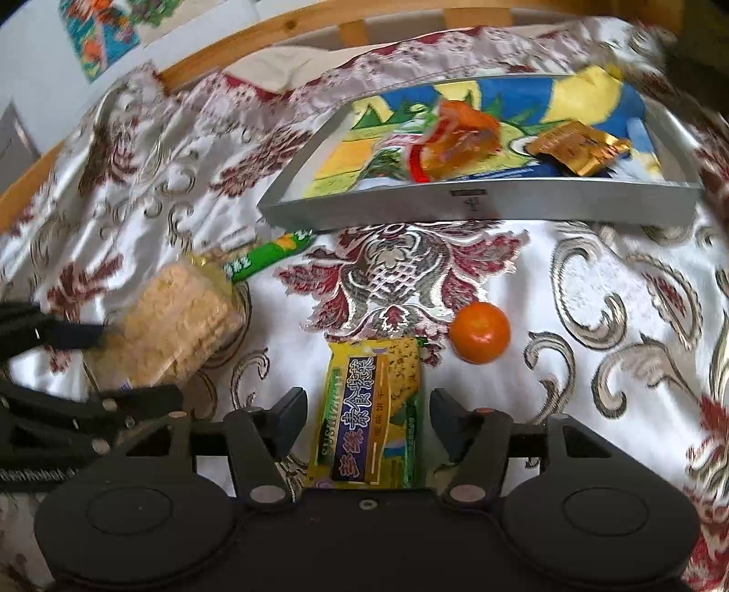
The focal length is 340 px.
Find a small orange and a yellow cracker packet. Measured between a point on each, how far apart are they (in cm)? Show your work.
Small orange: pixel (480, 334), depth ~ 17.4 cm
Yellow cracker packet: pixel (372, 415), depth ~ 13.5 cm
Offset across the image ~ 6.5 cm
Depth offset = 17.4 - 13.5 = 3.9 cm
Distance = sqrt(offset across the image**2 + depth offset**2) = sqrt(6.5**2 + 3.9**2) = 7.6 cm
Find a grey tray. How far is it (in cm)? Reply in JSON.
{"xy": [479, 207], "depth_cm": 21.3}
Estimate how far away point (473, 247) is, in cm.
20.8
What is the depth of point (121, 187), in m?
0.423
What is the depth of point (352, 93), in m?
0.457
